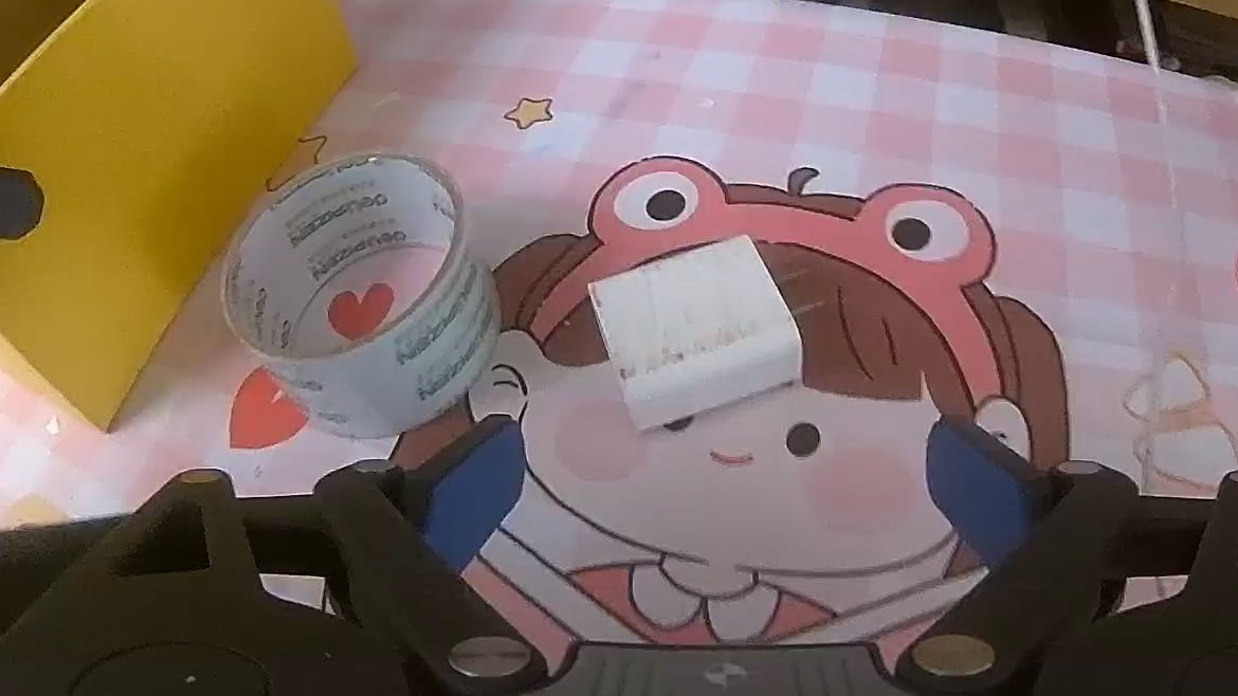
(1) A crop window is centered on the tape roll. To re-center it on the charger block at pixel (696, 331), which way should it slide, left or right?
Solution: right
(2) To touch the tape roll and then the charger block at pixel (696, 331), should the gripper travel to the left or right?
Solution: right
